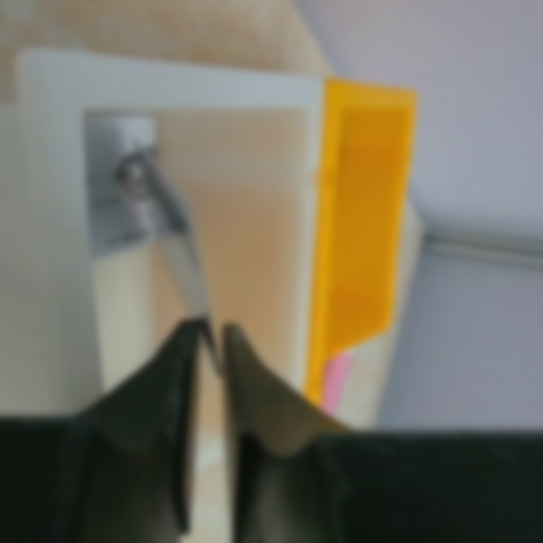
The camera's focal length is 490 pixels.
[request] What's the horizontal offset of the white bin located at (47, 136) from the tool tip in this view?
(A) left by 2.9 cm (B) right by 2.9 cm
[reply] A
